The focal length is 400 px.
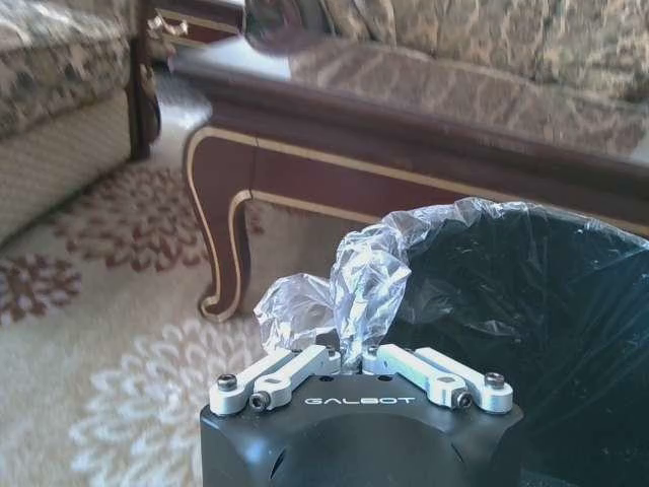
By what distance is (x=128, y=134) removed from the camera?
1193 mm

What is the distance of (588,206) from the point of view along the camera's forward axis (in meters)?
0.585

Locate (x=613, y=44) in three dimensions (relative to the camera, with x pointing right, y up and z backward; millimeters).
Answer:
(1202, 858, -1660)

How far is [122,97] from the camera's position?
108.5cm

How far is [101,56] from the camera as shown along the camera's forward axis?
876mm

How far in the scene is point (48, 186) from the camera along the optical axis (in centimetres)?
91.8

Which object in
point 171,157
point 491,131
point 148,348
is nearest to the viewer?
point 491,131

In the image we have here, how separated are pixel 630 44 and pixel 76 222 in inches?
84.27

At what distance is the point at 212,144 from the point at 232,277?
0.263 metres

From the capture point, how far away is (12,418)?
58.7 centimetres

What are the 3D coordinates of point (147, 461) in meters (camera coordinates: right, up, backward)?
(-0.261, -0.310, -0.577)

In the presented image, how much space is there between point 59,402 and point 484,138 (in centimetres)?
74.1

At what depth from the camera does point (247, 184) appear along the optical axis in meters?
0.635

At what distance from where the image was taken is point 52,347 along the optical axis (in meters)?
0.696

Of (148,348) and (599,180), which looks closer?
(599,180)

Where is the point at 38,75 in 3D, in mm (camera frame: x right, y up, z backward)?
(-521, 313, -715)

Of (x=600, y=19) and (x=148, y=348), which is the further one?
(x=600, y=19)

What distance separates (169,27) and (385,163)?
4.957 ft

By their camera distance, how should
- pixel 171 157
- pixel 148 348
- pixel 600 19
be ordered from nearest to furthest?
pixel 148 348, pixel 171 157, pixel 600 19

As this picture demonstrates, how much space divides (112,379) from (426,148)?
62.9cm

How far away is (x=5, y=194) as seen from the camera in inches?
31.43

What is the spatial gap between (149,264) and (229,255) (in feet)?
1.013
